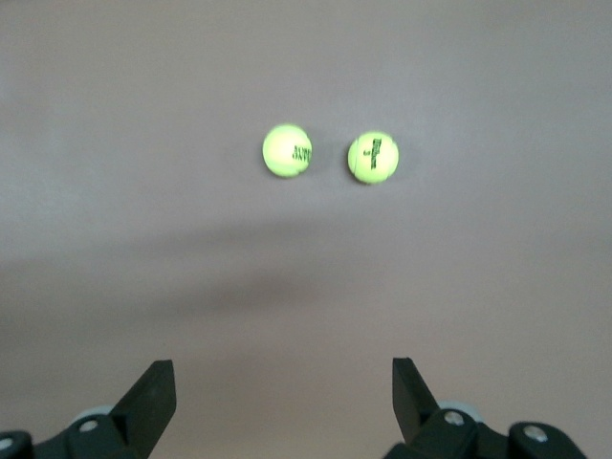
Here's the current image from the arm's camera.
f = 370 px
Input: Give the distance from the end effector fingertips to the yellow-green tennis ball near x=288, y=147. Report lengths in metres. A rough figure will do.
Output: 0.36 meters
